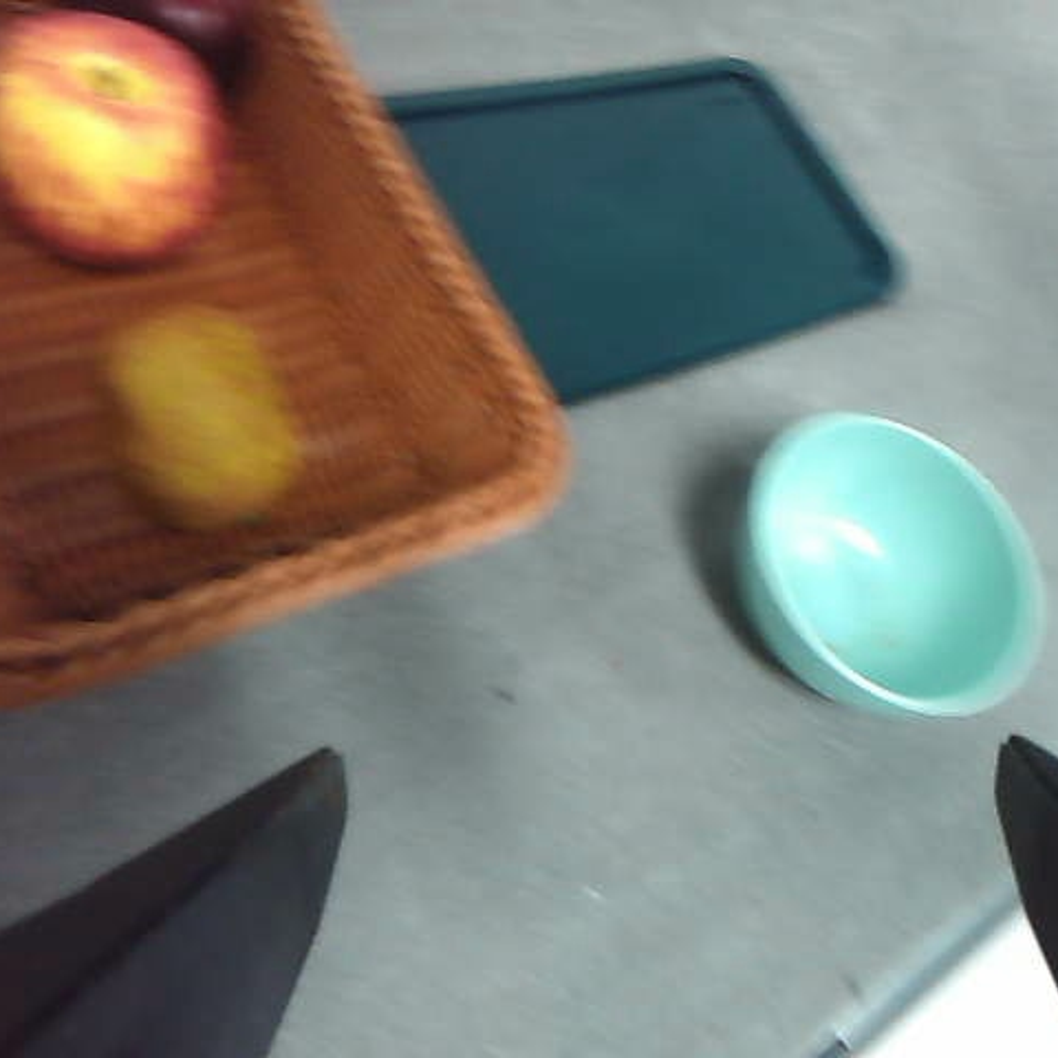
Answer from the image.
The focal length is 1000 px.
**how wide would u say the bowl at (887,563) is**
12.6 centimetres

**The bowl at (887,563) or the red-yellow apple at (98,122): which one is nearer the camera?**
The red-yellow apple

